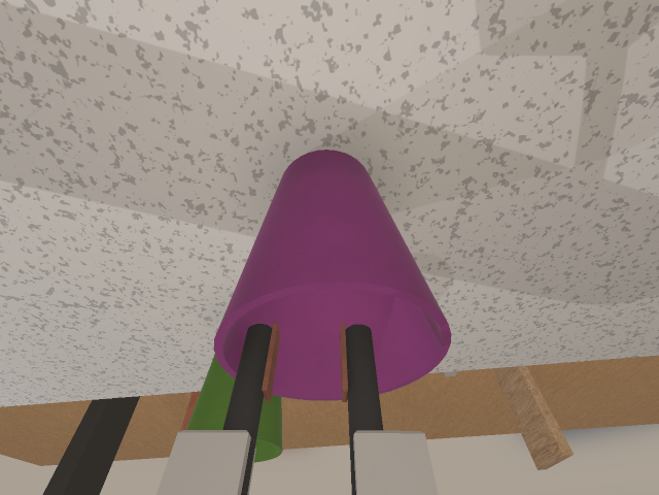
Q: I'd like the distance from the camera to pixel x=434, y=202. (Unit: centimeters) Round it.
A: 20 centimeters
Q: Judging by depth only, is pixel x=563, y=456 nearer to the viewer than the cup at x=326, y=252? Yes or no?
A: no
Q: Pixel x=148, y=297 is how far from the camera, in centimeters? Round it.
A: 26 centimeters
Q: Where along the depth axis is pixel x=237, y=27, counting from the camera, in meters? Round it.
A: 0.13 meters
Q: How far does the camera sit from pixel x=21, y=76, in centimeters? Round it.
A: 14 centimeters
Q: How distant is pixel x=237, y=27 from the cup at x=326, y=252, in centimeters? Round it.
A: 11 centimeters
